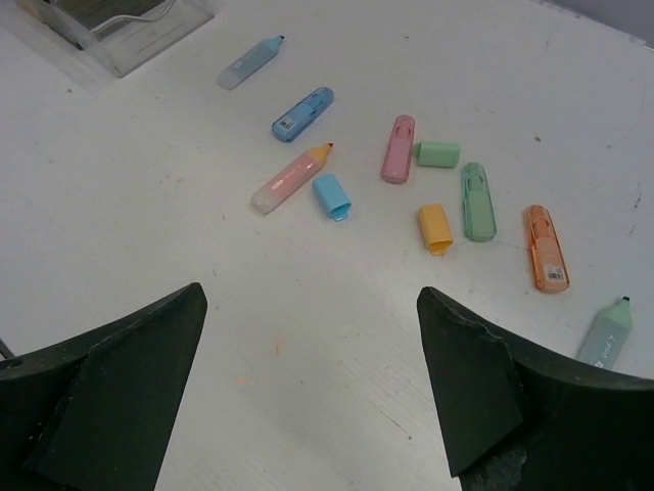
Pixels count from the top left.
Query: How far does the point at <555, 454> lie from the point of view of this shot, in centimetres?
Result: 6.4 cm
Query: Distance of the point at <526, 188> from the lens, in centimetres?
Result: 39.3 cm
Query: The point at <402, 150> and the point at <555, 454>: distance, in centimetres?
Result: 36.4 cm
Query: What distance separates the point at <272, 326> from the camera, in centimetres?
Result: 33.3 cm
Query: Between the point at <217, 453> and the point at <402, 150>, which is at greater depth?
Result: The point at <402, 150>
